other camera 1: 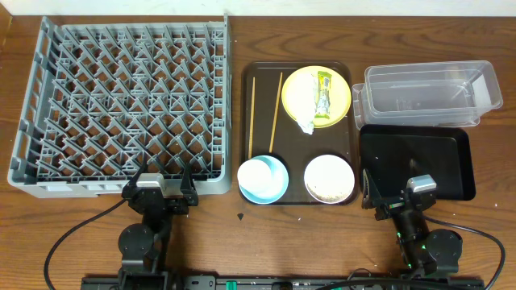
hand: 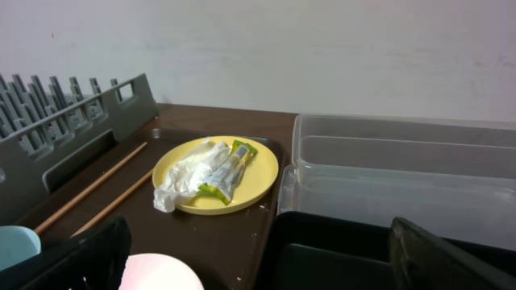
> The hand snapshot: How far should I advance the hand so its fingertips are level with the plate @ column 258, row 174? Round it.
26 cm
